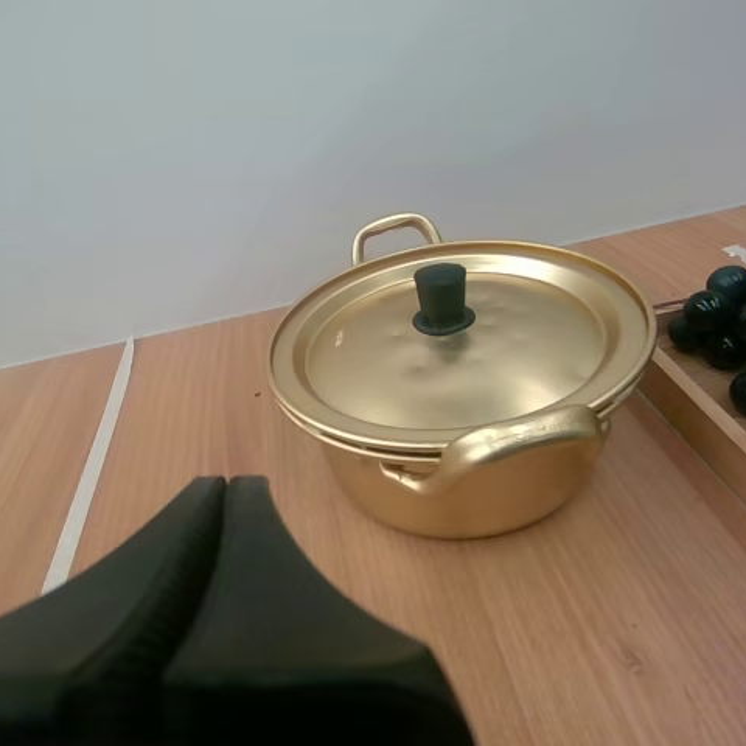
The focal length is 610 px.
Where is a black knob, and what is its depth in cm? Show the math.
Pixel: (443, 300)
Opposite edges: (443, 263), (443, 334)
Size in the image = 334 - 263 = 71 px
Actual size ~ 3.2 cm
Distance = focal length * actual size / size in the image = 610 * 3.2 / 71 = 27.5 cm
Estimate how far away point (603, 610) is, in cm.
23.0
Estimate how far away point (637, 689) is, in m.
0.204
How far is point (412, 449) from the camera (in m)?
0.218
